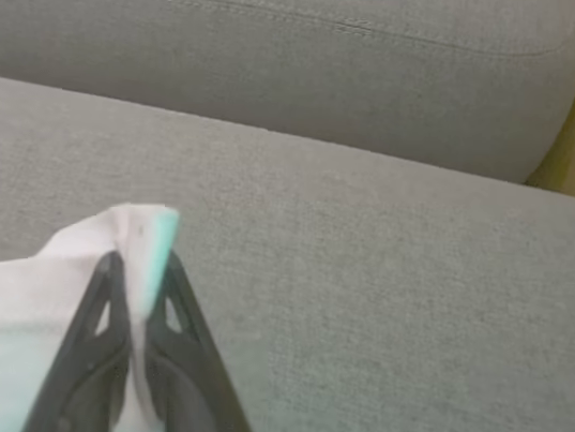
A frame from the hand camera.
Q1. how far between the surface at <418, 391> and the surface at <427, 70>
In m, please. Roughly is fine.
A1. 0.27 m

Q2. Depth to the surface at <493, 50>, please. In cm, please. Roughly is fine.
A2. 42 cm

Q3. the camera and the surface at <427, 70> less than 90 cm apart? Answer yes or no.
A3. yes

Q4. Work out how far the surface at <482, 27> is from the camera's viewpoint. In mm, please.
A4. 414 mm

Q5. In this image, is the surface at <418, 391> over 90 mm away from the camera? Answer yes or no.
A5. yes

